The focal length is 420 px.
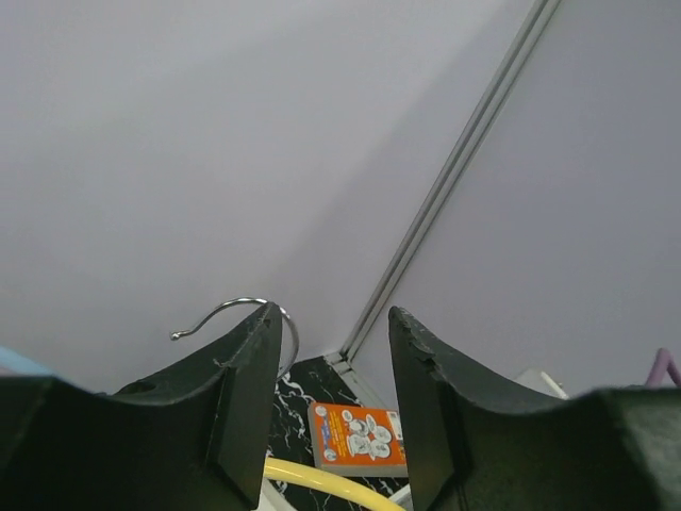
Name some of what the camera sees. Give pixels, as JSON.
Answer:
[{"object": "hook", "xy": [253, 300]}]

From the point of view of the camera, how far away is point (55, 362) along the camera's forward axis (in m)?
0.506

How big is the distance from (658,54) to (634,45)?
0.035 metres

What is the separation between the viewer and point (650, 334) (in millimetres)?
594

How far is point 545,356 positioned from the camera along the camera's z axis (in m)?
0.702

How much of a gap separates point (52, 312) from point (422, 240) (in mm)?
636

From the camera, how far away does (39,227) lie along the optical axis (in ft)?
1.309

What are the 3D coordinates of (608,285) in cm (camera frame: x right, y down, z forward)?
(40.7, 4.0, 62.9)

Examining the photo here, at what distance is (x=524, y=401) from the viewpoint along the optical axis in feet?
0.226

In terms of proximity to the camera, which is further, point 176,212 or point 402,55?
point 402,55

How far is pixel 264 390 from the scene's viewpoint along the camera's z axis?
0.119m

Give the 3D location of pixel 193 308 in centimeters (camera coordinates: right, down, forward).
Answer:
(-21.6, 7.1, 59.9)

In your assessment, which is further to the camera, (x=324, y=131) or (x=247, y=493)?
(x=324, y=131)

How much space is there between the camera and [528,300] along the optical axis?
0.715m

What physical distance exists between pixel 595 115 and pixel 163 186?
0.625 metres

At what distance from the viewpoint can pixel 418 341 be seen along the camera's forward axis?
0.349 ft

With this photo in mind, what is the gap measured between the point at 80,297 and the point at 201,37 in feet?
1.036

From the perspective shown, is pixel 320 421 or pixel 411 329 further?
pixel 320 421
